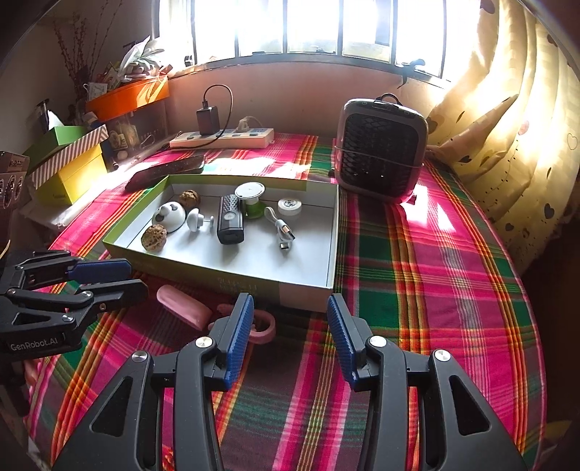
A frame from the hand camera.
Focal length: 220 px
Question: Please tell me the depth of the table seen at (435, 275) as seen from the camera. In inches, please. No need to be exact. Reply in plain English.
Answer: About 8 inches.

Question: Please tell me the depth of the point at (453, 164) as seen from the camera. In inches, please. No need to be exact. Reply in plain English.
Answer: About 16 inches.

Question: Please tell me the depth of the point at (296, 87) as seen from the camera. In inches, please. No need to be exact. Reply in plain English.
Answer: About 19 inches.

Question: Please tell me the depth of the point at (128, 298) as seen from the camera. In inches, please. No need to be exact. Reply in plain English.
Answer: About 5 inches.

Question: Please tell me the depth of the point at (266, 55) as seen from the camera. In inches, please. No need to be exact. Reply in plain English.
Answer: About 17 inches.

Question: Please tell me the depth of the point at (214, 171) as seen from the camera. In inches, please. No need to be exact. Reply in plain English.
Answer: About 14 inches.

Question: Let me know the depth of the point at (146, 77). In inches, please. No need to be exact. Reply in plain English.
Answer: 15 inches.

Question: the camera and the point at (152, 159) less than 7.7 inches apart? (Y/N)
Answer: N

